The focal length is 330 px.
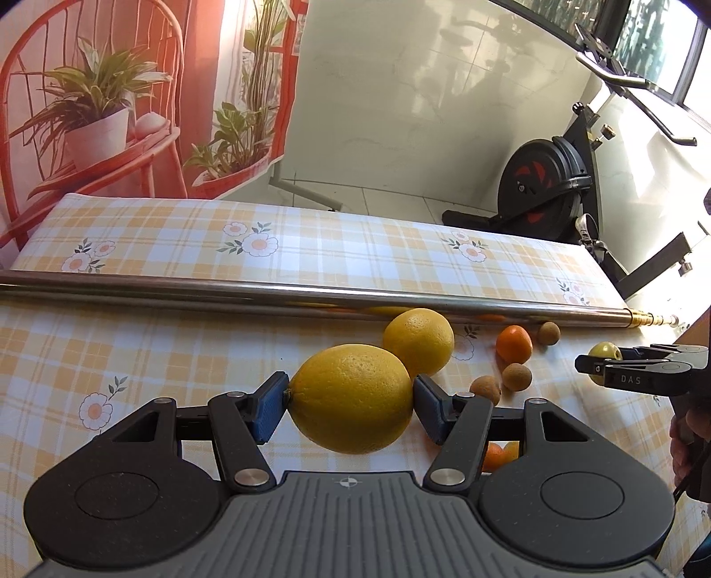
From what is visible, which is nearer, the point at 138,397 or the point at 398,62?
the point at 138,397

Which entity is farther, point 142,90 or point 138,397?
point 142,90

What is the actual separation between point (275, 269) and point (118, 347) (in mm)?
169

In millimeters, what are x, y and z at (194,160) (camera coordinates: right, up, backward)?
(-389, 352, -721)

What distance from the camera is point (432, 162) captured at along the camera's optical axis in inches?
53.57

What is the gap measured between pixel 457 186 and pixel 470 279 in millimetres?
1255

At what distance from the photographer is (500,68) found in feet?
3.35

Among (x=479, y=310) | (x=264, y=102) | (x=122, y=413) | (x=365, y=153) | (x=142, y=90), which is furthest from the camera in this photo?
(x=365, y=153)

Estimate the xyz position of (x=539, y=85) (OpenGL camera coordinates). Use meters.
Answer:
(0.843, 0.951, -1.061)

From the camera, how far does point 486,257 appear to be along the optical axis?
42.0 centimetres

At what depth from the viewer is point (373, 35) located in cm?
92.1

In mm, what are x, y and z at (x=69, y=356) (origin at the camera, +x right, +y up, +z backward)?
(-239, -48, -205)

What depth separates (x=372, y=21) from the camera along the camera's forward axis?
0.88 m

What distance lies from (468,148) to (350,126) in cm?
53.6

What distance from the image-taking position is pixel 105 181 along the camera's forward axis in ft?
1.56

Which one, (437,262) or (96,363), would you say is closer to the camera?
(96,363)

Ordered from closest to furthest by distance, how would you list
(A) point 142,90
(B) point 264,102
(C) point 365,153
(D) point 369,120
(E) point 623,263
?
1. (A) point 142,90
2. (B) point 264,102
3. (E) point 623,263
4. (D) point 369,120
5. (C) point 365,153

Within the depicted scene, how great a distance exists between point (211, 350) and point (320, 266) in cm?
14.4

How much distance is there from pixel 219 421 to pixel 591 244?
0.91 metres

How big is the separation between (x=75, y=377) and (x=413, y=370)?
27.6cm

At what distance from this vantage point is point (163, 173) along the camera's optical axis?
2.057ft

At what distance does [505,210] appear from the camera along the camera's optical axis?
127.1 centimetres

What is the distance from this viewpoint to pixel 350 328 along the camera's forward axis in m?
0.29
